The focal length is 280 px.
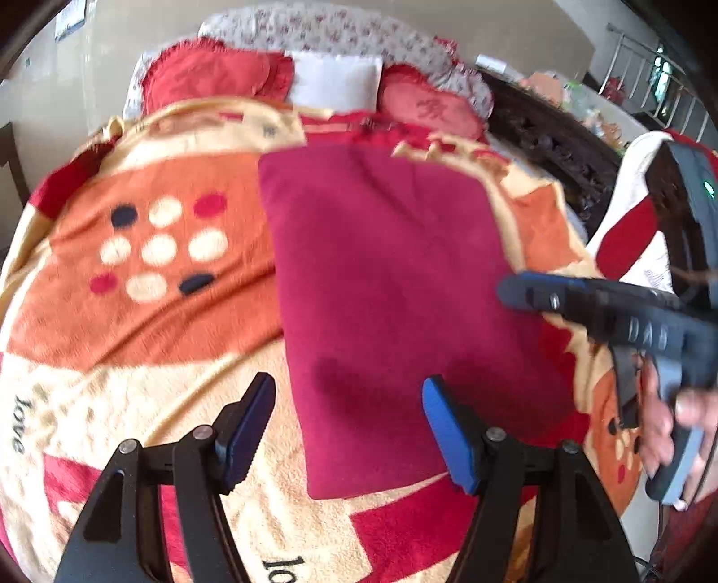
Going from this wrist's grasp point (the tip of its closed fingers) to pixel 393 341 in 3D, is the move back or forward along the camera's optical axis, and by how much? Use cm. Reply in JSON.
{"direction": "forward", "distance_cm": 2.3}

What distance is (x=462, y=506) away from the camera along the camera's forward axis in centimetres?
13.7

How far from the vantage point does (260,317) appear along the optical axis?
0.20 metres

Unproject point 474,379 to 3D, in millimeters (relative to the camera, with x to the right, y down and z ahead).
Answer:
(76, 44, 147)

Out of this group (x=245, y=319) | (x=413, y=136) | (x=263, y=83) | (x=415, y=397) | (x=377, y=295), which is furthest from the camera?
(x=263, y=83)

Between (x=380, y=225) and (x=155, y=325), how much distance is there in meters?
0.19

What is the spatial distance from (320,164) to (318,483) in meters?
0.23

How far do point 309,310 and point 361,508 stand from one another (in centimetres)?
13.0

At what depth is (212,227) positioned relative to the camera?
0.22m

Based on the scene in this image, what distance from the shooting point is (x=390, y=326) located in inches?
6.19

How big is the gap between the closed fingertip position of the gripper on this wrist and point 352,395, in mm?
18

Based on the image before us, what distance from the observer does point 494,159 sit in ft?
1.62

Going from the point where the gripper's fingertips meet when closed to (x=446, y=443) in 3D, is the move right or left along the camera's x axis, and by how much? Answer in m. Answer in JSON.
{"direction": "right", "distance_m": 0.035}

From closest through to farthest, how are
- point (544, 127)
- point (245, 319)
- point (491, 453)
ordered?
point (491, 453) → point (245, 319) → point (544, 127)

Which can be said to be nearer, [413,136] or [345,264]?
[345,264]

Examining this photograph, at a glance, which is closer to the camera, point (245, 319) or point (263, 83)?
point (245, 319)

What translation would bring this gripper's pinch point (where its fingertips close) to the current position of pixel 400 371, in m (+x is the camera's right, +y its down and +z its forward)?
(0.030, 0.001, 0.017)

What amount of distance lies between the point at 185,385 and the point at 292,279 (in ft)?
0.35

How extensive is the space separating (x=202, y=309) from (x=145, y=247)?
97mm

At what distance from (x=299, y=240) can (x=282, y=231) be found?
18 millimetres

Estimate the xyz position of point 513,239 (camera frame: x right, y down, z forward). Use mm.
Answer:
(222, -89, 312)

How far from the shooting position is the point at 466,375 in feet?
0.49

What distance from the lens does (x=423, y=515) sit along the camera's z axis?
0.13 meters

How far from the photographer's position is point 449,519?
0.13 m

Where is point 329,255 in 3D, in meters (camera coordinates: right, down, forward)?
(-0.011, -0.032, 0.172)

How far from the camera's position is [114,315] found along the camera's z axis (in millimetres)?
169
